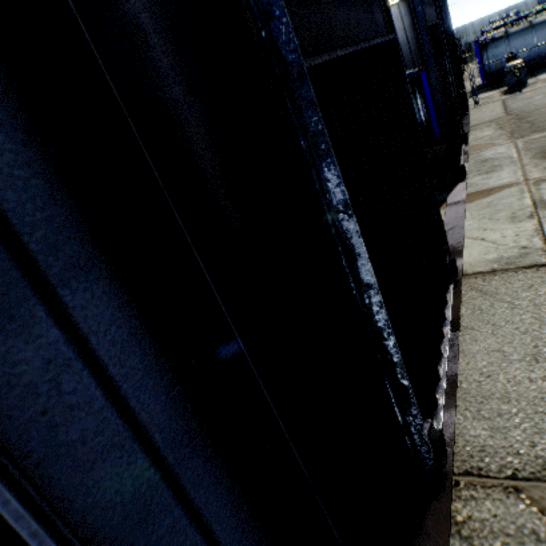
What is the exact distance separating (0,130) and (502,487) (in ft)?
16.6

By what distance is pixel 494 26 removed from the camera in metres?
36.8

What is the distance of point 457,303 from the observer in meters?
7.26

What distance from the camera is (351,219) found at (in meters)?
3.51

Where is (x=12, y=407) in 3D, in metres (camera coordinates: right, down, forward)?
(-0.77, 0.40, 1.30)

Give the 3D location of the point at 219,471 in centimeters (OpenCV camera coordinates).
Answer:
(-25, 94, 202)

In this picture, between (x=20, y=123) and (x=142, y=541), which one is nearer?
(x=20, y=123)

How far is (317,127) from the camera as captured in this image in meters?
3.24

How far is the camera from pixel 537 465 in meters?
4.34

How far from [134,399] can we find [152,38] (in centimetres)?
236

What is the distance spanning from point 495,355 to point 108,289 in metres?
5.80

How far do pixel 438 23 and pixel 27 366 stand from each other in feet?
57.2

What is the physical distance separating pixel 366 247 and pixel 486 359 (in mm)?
3193

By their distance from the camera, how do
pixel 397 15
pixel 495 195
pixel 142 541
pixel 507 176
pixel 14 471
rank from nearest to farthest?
pixel 14 471 → pixel 142 541 → pixel 495 195 → pixel 507 176 → pixel 397 15

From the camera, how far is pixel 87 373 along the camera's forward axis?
1523 mm

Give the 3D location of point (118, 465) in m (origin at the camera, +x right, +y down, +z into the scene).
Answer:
(-0.56, 0.70, 1.57)

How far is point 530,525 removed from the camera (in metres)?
3.88

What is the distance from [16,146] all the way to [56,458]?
1.02 metres

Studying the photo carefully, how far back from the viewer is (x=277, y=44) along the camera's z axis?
120 inches

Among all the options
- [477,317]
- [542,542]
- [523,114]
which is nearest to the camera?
[542,542]

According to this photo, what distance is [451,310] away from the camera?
7.11m

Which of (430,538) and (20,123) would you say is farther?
(430,538)
